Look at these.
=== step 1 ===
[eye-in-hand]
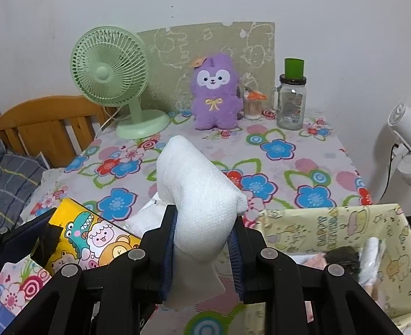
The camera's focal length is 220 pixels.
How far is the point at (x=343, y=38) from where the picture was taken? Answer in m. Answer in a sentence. The point at (x=343, y=38) has a depth from the camera of 0.494 meters.
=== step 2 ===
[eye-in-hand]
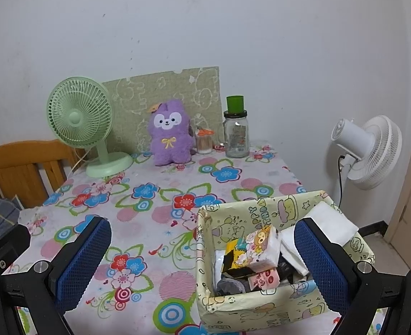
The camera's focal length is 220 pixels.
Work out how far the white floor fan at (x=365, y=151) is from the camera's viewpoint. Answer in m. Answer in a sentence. The estimated depth of the white floor fan at (x=365, y=151) from the camera is 0.631 meters.
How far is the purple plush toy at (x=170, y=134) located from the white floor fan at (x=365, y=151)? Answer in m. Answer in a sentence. The segment joining the purple plush toy at (x=170, y=134) and the white floor fan at (x=365, y=151) has a length of 0.677 meters.
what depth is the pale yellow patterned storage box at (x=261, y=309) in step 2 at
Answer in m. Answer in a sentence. The range from the camera to the pale yellow patterned storage box at (x=261, y=309) in step 2 is 0.175 meters.
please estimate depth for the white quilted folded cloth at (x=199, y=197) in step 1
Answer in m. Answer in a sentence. From the lens, the white quilted folded cloth at (x=199, y=197) in step 1 is about 0.098 meters away.
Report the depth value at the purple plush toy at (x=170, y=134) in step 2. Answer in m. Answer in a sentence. In camera coordinates, the purple plush toy at (x=170, y=134) in step 2 has a depth of 0.670 meters.
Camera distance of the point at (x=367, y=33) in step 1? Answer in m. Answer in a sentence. The point at (x=367, y=33) in step 1 appears at a camera distance of 0.458 meters.
